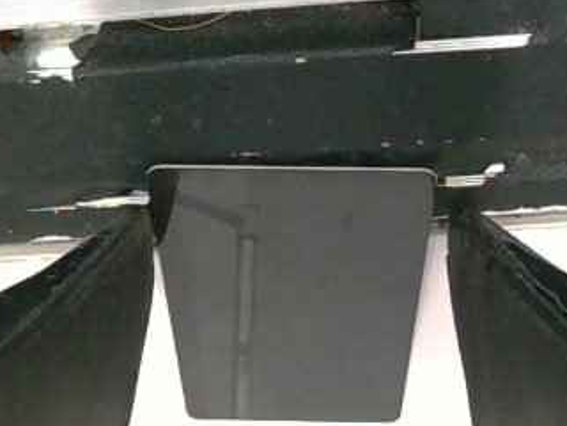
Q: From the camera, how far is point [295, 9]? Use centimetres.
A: Its depth is about 12.0 cm.
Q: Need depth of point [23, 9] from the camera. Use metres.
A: Depth: 0.121 m.
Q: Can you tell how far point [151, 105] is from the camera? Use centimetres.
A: About 13.3 cm.
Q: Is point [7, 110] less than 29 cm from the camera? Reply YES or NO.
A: YES
